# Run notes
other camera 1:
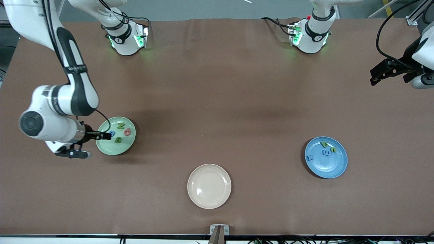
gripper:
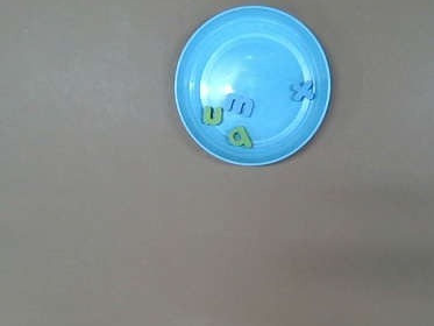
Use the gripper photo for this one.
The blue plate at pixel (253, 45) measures 20.1 cm across.
